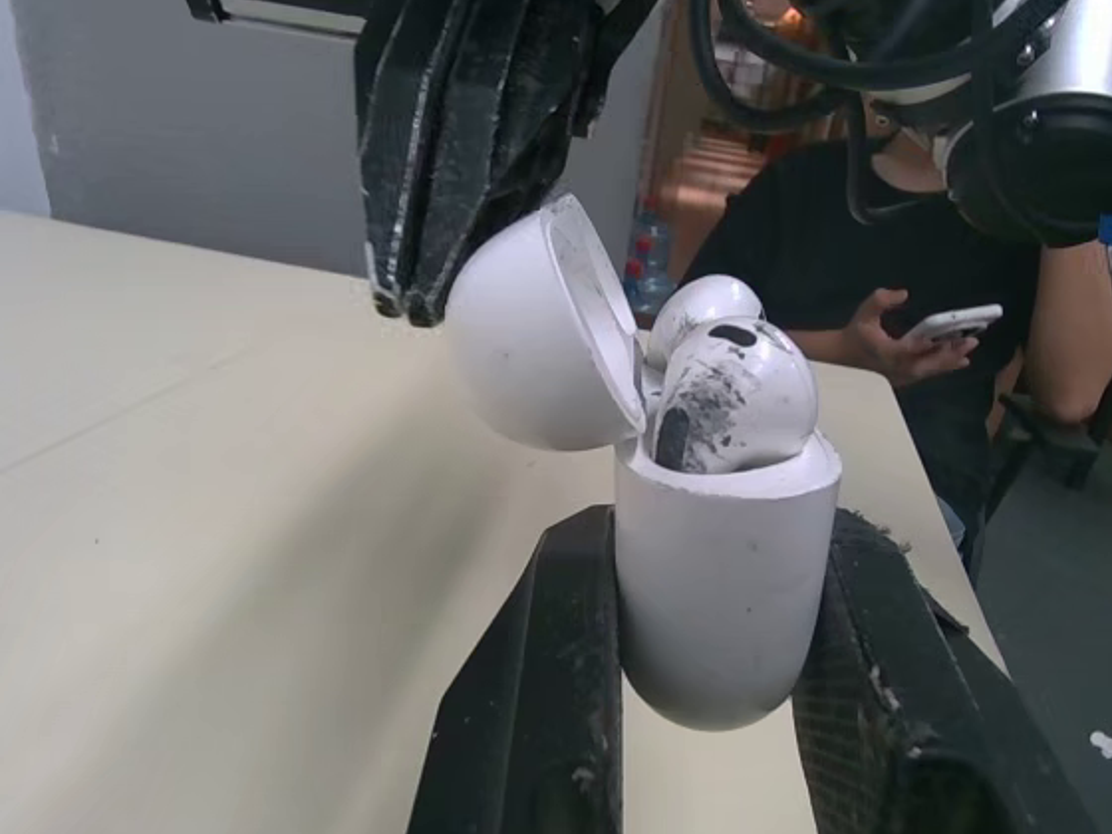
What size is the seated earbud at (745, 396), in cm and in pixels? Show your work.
Real size ≈ 1.4 cm
Opposite edges: (662, 396), (817, 396)
Apparent size = 817 − 662 = 155 px
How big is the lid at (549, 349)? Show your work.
Real size ≈ 2.0 cm
Opposite edges: (497, 237), (595, 447)
Apparent size = √((595 − 497)² + (447 − 237)²) = 232 px
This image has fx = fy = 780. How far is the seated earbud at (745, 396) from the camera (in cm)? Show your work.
Distance = focal length × real size ÷ apparent size = 780 × 1.4 ÷ 155 = 7.0 cm
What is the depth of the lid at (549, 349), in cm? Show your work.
Distance = focal length × real size ÷ apparent size = 780 × 2.0 ÷ 232 = 6.7 cm
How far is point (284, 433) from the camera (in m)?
0.36
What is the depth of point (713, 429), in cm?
6.5
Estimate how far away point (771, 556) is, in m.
0.07
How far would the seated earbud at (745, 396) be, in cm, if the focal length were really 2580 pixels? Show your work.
Distance = focal length × real size ÷ apparent size = 2580 × 1.4 ÷ 155 = 23.3 cm
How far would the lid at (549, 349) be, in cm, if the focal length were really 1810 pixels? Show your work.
Distance = focal length × real size ÷ apparent size = 1810 × 2.0 ÷ 232 = 15.6 cm
